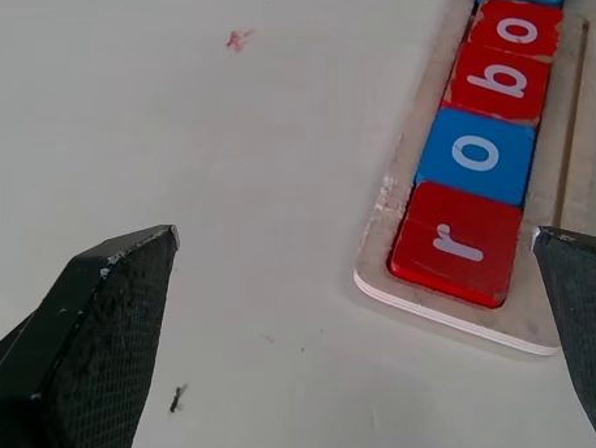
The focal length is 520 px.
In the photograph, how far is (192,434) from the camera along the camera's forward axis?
124 millimetres

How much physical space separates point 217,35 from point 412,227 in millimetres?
111

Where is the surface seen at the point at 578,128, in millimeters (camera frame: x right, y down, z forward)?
(91, -31, 163)

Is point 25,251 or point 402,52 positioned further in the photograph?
point 402,52

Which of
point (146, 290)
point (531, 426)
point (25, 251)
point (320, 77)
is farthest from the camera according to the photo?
point (320, 77)

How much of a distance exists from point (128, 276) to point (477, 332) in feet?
0.306

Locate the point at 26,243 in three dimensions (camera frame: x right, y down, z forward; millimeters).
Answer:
(-80, 6, 152)

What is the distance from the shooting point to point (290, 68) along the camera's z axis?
187 millimetres

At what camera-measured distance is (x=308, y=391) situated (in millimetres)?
130

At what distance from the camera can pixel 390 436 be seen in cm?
12.5

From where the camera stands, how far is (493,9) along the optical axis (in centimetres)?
18.9

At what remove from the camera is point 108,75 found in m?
0.185

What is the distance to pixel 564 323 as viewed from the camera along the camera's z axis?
0.301ft

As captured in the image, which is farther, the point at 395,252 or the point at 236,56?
the point at 236,56

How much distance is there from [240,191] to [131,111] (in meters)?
0.051

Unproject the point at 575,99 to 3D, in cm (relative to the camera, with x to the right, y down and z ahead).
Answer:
(9.5, -4.2, 17.1)

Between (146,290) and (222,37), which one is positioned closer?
(146,290)

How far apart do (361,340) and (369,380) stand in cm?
1.1

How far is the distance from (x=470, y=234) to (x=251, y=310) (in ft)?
0.207

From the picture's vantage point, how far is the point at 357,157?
6.53 inches

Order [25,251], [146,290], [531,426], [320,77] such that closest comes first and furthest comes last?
[146,290]
[531,426]
[25,251]
[320,77]

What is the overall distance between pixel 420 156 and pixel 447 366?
2.49 inches

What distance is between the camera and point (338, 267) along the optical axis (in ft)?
0.481
